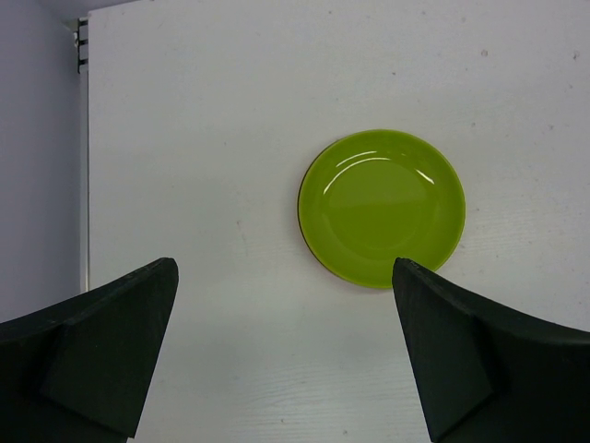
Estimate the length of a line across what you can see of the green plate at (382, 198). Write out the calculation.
Physical size ~ 15.2 cm
Edge pixels: (305, 237), (456, 177)
Size in pixels = sqrt((456 - 305)**2 + (237 - 177)**2) = 162 px
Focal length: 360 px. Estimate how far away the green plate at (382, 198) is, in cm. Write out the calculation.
Depth = focal length * physical size / size in pixels = 360 * 15.2 / 162 = 33.8 cm
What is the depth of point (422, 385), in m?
0.116
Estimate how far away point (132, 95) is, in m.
0.431
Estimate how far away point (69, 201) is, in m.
0.425
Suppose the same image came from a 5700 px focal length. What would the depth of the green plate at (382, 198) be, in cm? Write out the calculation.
Depth = focal length * physical size / size in pixels = 5700 * 15.2 / 162 = 534.8 cm
